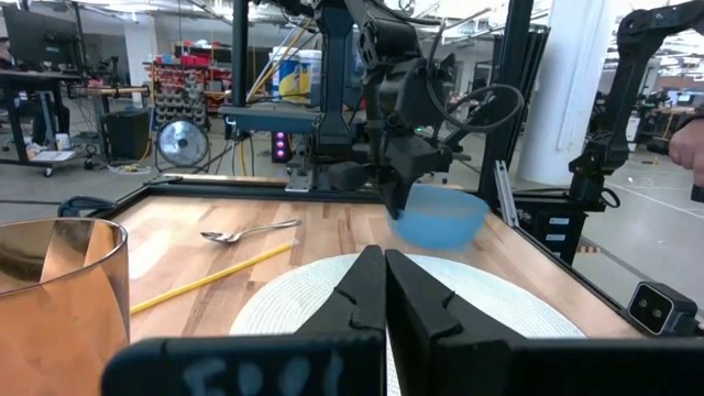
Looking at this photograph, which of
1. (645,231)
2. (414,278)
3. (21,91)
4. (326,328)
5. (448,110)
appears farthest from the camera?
(21,91)

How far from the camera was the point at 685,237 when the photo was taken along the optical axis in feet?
9.47

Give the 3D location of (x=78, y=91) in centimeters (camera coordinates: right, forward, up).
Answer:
(-339.6, 433.8, 135.8)

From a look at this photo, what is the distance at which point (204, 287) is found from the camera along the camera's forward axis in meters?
0.44

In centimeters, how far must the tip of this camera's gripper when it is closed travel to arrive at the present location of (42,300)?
15.8

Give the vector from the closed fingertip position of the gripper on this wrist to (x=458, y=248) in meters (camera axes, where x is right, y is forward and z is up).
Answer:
(0.160, 0.476, -0.056)

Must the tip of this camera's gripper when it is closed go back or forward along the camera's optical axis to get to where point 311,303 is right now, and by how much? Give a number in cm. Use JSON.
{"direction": "forward", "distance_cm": 30.7}

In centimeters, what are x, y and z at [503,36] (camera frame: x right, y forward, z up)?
(30.0, 71.5, 33.4)

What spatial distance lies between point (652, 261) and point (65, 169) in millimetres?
5543

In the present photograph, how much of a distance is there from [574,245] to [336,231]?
0.62m

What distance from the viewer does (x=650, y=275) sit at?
2265mm

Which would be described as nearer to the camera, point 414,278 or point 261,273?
point 414,278

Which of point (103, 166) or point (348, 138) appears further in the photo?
point (103, 166)

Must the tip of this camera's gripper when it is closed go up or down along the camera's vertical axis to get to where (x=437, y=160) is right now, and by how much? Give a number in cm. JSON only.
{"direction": "up", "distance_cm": 8.0}

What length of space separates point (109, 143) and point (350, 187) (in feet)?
16.02

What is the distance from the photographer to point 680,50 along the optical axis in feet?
13.27

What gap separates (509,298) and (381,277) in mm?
421

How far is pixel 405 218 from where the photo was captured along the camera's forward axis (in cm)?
56.9

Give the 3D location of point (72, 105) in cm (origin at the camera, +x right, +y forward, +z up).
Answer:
(-364.6, 454.9, 125.3)

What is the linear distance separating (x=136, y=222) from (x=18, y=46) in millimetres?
4910

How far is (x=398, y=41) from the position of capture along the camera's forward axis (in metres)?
0.45

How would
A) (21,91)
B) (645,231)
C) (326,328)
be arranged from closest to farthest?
(326,328), (645,231), (21,91)

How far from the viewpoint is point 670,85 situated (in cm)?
427.3

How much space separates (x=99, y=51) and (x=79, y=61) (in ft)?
1.03

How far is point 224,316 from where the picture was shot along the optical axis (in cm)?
38.8

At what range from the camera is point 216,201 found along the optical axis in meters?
0.73

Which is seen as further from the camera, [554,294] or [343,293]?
[554,294]
